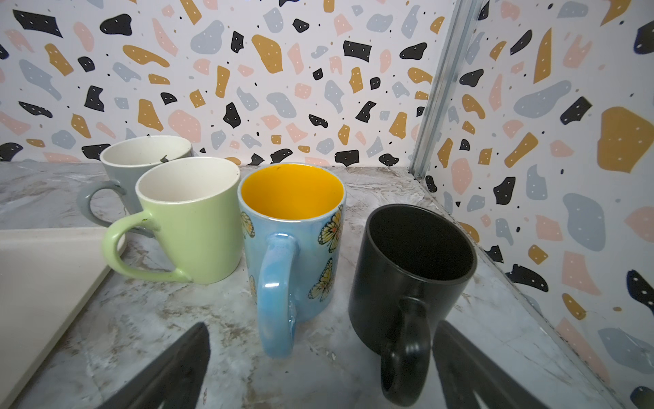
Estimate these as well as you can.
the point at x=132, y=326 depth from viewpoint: 7.8 inches
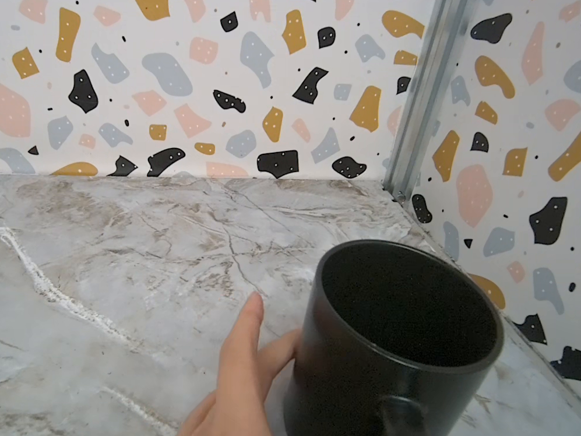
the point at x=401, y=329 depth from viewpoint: 9.1 inches
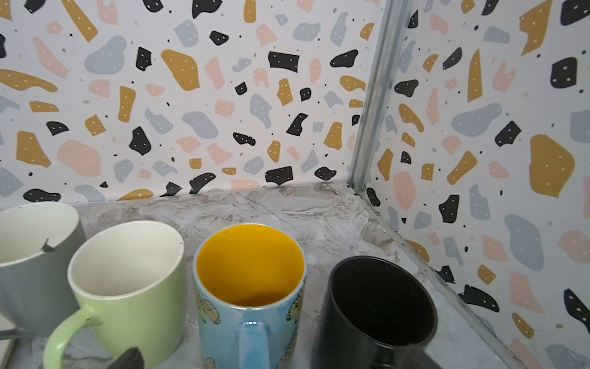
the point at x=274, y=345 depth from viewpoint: 7.6 inches
